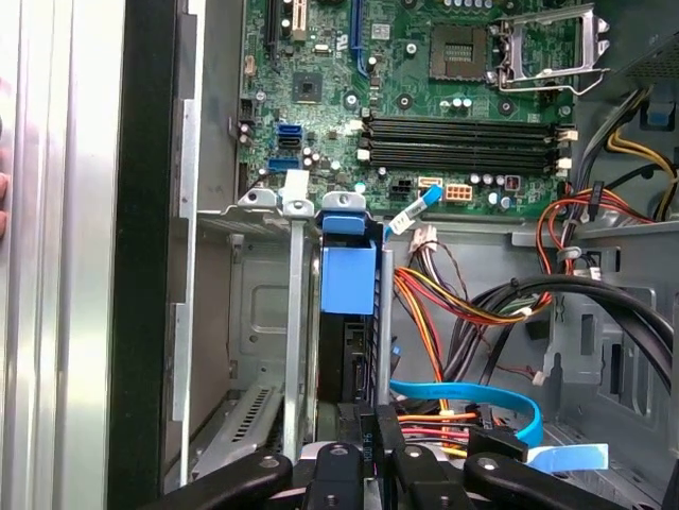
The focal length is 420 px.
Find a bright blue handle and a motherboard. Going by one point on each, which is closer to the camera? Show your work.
Bright blue handle: at (480, 393), depth ~ 20.0 cm
Motherboard: at (376, 96), depth ~ 30.8 cm
Comparison: 20.0 < 30.8
Closer to the camera: bright blue handle
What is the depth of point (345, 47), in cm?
30.9
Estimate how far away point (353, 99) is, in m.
0.307
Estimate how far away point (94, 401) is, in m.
0.326
